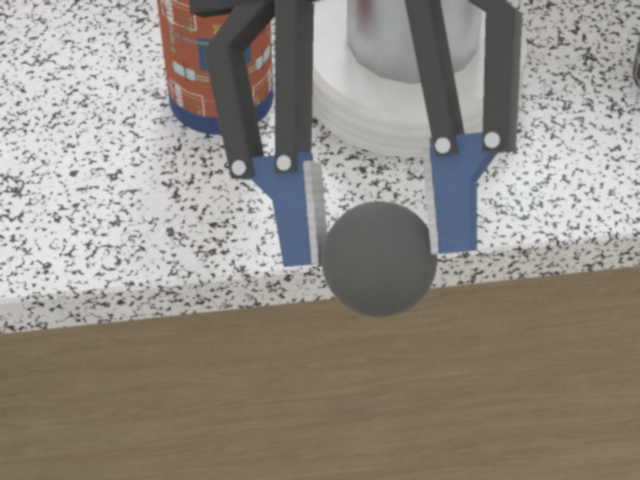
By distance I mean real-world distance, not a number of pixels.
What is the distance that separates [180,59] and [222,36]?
0.36 meters

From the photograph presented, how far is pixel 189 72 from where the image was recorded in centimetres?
83.4

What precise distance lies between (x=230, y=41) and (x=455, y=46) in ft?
1.23

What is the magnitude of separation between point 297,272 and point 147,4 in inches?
9.09

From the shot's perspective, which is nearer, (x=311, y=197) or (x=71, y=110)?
(x=311, y=197)

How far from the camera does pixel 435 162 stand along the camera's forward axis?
45.6 centimetres

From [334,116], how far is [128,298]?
15.6 cm

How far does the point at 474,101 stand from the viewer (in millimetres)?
835

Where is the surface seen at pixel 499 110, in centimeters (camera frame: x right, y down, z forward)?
(5.3, -3.8, 44.8)

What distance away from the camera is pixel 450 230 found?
1.492 ft

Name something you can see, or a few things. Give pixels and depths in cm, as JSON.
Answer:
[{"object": "ball", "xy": [379, 259], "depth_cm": 45.0}]

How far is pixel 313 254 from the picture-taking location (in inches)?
18.44

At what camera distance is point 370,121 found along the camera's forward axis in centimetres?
83.6

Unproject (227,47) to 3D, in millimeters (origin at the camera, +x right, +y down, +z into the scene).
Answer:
(-29, -61, 475)

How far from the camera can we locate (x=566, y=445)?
178.3 centimetres

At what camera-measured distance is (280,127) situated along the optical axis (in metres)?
0.47

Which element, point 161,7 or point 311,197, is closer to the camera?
point 311,197

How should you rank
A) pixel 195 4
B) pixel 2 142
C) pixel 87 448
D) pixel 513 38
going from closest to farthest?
1. pixel 513 38
2. pixel 195 4
3. pixel 2 142
4. pixel 87 448
